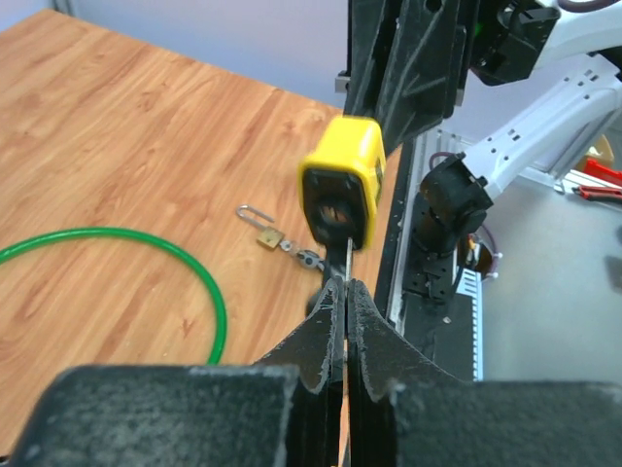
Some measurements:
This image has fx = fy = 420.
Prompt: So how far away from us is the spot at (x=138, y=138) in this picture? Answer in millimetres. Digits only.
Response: 655

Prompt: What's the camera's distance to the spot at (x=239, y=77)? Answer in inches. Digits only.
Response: 31.7

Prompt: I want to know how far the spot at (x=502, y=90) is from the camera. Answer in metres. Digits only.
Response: 0.731

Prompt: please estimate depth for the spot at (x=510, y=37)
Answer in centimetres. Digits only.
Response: 30.0

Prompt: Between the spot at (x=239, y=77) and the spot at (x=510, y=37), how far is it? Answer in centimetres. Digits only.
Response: 59.8

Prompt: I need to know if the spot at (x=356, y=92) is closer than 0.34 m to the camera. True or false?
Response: true

